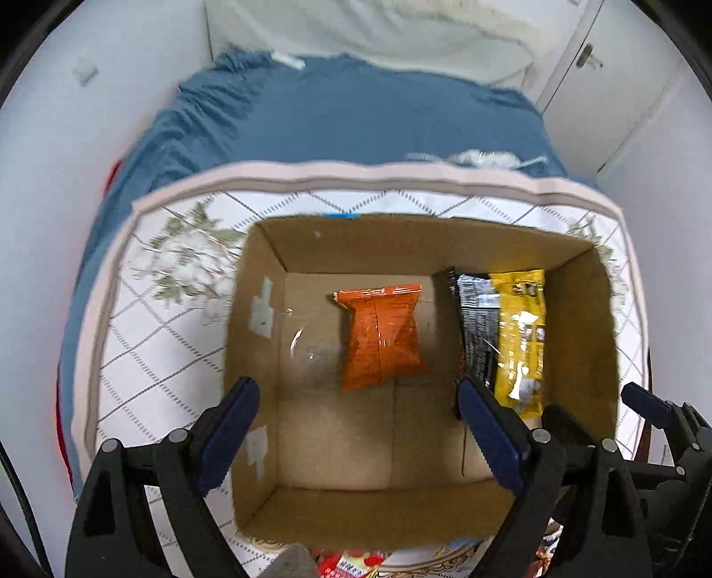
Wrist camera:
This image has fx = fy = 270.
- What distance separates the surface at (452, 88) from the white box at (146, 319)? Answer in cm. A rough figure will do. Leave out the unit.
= no white box visible
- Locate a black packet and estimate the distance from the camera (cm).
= (478, 320), 24 centimetres
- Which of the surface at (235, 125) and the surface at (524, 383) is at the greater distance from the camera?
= surface at (235, 125)
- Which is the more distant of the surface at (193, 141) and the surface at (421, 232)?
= surface at (193, 141)
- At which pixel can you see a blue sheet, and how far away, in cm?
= (356, 115), 67 centimetres
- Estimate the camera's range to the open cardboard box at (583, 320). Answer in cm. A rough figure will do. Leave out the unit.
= 21
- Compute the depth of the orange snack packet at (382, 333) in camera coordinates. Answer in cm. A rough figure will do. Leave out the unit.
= 25
